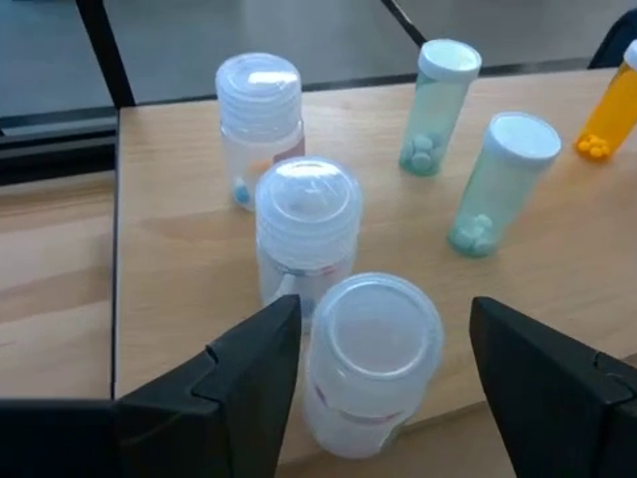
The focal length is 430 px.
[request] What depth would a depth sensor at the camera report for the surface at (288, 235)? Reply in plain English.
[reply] Approximately 12.8 cm.
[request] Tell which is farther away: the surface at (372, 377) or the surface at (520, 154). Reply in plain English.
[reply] Probably the surface at (520, 154).
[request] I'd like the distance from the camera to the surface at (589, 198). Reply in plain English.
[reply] It's roughly 21.2 cm from the lens.
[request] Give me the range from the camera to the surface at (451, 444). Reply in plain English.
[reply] It's 18.0 cm away.
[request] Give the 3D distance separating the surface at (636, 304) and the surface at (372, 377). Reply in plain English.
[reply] Around 13.9 cm.
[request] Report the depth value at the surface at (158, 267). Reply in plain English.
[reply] Roughly 18.0 cm from the viewpoint.
